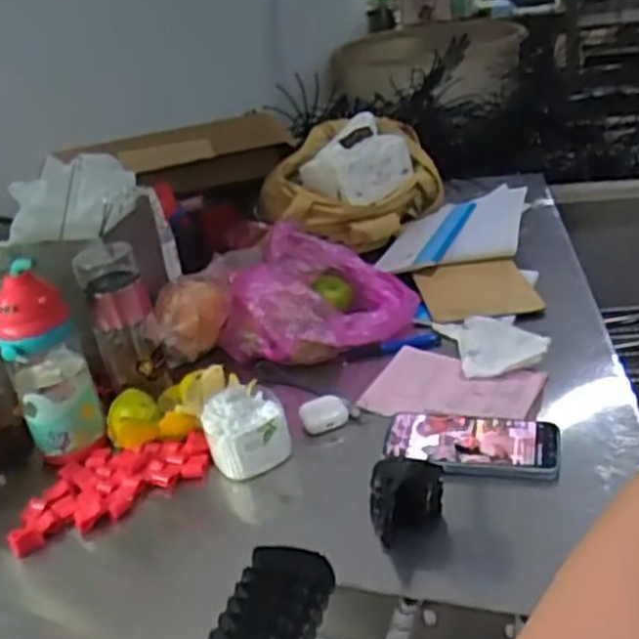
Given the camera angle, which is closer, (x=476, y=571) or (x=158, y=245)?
(x=158, y=245)

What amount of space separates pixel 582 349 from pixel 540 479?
527 millimetres

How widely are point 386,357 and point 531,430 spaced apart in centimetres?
23.9

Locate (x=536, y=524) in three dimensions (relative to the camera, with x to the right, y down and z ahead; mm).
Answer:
(371, 349, 1303)

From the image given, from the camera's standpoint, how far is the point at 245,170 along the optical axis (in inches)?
47.35

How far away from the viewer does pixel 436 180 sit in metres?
1.27

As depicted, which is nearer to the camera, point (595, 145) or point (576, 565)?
point (576, 565)

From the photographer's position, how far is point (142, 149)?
118.6cm

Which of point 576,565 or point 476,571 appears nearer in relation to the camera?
point 576,565

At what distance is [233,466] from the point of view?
73.2 cm

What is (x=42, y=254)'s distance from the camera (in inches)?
33.44

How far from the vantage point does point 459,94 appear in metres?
1.77

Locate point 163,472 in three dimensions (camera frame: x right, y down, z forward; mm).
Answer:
(-155, 152, 771)

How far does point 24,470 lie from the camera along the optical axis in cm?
85.3

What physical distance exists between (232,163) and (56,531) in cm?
64.0

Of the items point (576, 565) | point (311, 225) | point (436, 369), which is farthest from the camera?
point (311, 225)

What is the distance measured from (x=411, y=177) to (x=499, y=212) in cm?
15.0

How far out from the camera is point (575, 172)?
1823mm

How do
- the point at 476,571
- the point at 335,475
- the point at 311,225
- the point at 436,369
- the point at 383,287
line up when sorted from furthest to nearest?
1. the point at 476,571
2. the point at 311,225
3. the point at 383,287
4. the point at 436,369
5. the point at 335,475

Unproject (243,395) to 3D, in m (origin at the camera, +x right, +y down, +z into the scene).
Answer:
(-0.077, 0.077, 0.788)

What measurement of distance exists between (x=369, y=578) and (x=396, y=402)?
6.94 inches

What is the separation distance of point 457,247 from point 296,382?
39.9 cm

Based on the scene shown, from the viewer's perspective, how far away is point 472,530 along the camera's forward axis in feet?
4.25
